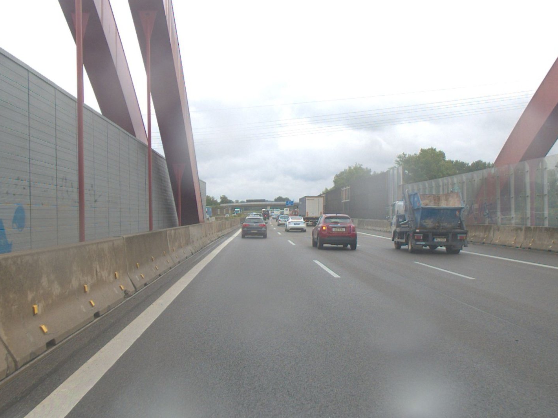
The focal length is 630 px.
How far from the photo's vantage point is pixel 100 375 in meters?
5.98

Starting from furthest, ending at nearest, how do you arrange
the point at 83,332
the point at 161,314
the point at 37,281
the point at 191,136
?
the point at 191,136
the point at 161,314
the point at 83,332
the point at 37,281

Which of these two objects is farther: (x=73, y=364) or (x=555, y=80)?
(x=555, y=80)

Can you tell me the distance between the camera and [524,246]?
98.5ft

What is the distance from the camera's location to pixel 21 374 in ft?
18.9

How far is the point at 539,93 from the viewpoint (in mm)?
32662

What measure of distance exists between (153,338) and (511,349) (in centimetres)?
429

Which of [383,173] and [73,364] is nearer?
[73,364]

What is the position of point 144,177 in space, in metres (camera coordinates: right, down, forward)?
(-6.26, -1.41, 29.39)

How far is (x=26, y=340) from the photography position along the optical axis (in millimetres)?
6162

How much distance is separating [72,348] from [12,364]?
62.0 inches

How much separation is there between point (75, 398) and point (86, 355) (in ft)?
5.09

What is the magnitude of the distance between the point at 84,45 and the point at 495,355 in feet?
36.6

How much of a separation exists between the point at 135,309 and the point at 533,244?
23630 mm

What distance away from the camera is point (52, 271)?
24.3ft

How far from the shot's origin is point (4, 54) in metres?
12.8

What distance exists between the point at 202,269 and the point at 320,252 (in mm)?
9530

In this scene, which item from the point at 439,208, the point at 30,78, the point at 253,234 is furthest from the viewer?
the point at 253,234

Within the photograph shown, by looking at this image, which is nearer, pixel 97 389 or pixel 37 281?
pixel 97 389

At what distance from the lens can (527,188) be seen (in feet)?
108

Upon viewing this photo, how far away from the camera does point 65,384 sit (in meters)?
5.62

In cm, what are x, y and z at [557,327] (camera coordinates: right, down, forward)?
(388, 158, 893)

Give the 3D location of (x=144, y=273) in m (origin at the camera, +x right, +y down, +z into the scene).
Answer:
(-2.80, 1.28, 13.09)
